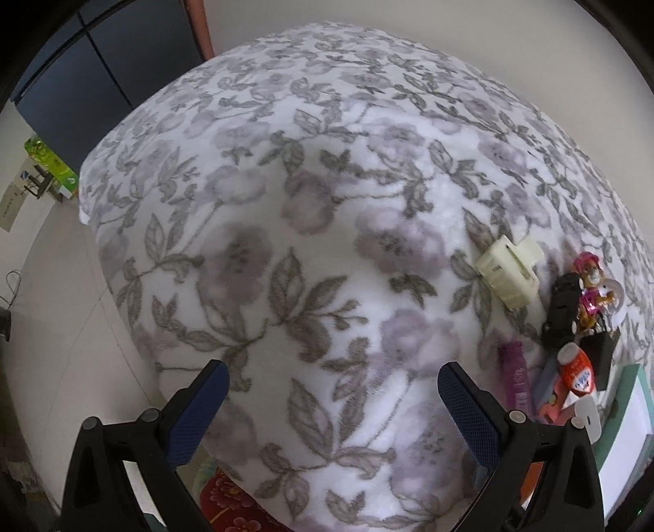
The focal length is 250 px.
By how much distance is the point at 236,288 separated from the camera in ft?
0.581

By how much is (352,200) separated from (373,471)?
20.5 cm

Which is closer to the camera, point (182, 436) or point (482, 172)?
point (182, 436)

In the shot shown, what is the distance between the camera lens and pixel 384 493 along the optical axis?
0.430 feet

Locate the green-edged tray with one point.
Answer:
(625, 392)

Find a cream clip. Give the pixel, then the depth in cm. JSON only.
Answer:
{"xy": [509, 272], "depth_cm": 14.6}

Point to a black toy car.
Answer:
[562, 312]

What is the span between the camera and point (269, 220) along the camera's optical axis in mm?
192

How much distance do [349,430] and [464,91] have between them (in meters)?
0.452

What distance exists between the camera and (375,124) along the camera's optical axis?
8.78 inches

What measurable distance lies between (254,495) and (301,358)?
116 millimetres

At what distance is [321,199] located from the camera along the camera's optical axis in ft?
0.644

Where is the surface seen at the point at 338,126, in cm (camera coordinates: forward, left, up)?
(22.3, -0.7, 16.7)

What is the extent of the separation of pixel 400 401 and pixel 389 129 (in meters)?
0.250

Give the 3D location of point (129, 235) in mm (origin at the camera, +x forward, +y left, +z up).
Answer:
(197, 211, 55)

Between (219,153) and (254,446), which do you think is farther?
(219,153)

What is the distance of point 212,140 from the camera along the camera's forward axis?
0.228m

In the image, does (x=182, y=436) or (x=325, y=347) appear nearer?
(x=182, y=436)

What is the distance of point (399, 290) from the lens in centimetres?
17.3

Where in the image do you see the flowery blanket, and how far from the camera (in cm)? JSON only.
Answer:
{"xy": [285, 204], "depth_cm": 19.6}

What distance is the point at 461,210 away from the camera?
0.192 metres

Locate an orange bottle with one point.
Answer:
[575,368]
